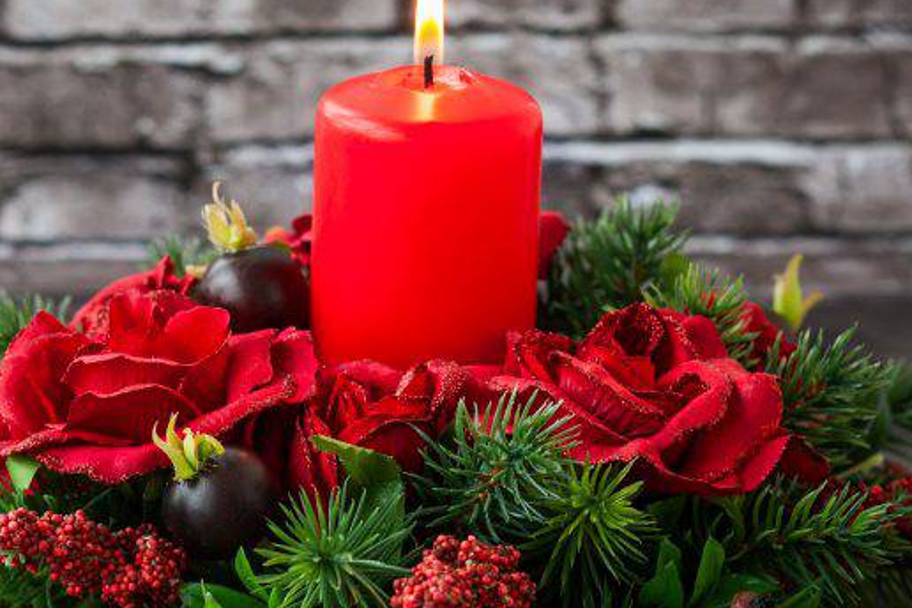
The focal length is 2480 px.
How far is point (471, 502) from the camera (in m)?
0.66
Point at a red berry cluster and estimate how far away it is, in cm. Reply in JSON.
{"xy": [91, 557], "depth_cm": 67.0}
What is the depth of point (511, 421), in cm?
66.8
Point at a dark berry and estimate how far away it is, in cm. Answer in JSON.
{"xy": [257, 288], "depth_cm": 73.2}
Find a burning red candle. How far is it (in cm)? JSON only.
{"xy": [425, 209], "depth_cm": 69.1}
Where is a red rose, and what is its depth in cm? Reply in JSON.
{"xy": [131, 386], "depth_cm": 67.7}
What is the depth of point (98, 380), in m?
0.68
